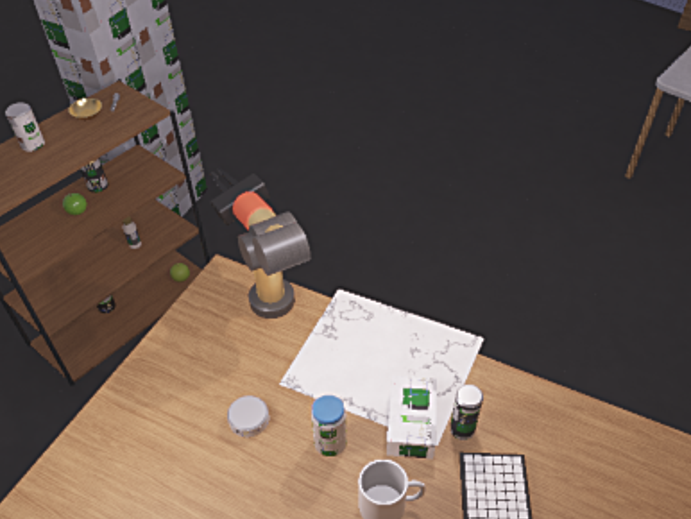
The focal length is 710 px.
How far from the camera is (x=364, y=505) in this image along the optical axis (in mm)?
1287

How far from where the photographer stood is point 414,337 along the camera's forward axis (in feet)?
5.361

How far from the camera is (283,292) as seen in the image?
1679 millimetres

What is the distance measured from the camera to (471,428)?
1413 millimetres

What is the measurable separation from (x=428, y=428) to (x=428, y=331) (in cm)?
29.8

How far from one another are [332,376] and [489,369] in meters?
0.350

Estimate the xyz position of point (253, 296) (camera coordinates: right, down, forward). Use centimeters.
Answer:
(-21.8, 8.8, 168.4)

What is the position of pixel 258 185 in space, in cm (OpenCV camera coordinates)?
(-19.8, -16.8, 164.9)

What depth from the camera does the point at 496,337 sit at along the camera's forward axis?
251.4cm

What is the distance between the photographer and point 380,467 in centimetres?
132.2

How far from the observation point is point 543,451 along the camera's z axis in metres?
1.425

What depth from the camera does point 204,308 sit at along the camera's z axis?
67.16 inches

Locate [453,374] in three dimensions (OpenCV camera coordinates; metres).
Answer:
(0.240, 0.256, 1.559)

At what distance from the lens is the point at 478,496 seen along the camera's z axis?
1.342 meters
